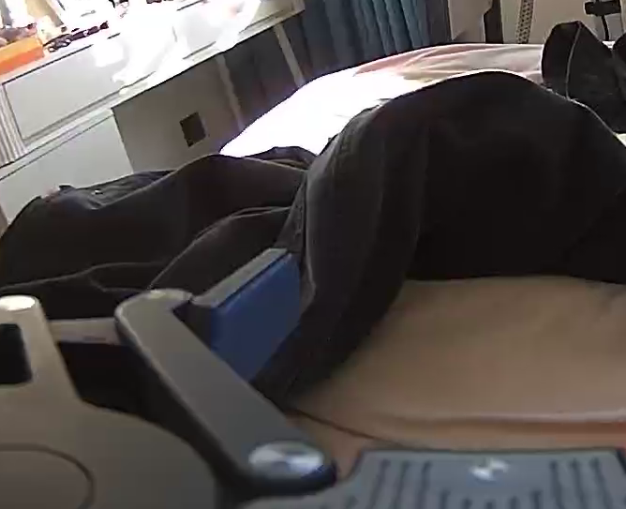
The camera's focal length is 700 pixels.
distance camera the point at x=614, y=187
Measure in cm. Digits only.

38.5

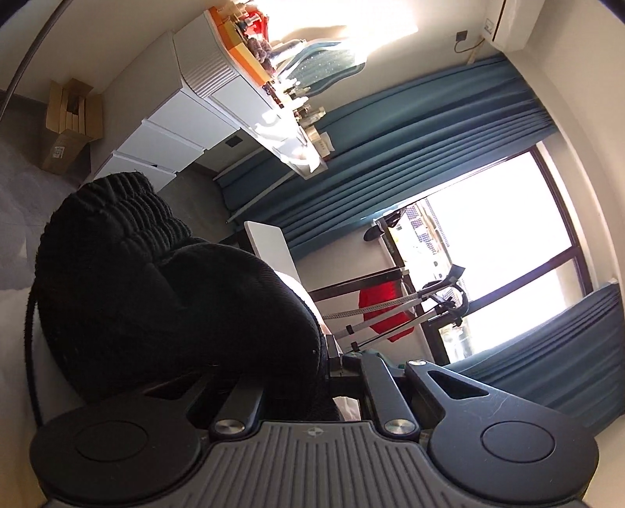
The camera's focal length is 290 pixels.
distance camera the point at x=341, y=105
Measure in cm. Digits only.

180.5

